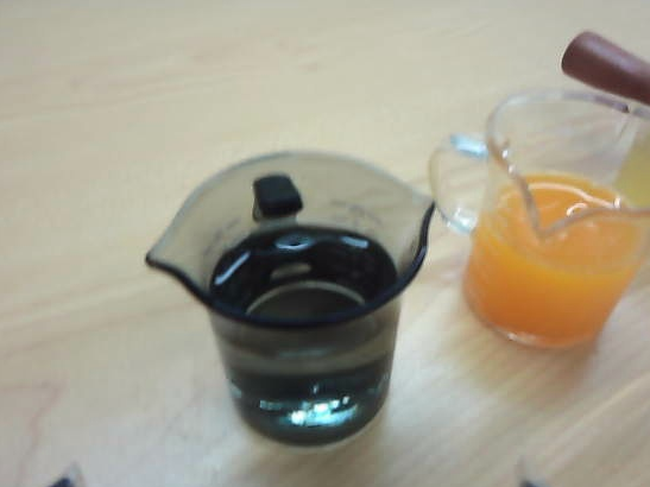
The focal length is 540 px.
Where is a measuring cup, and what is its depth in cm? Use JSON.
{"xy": [562, 239], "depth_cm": 14.6}
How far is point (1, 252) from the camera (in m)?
0.200
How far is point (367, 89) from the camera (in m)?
0.285
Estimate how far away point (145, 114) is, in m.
0.265
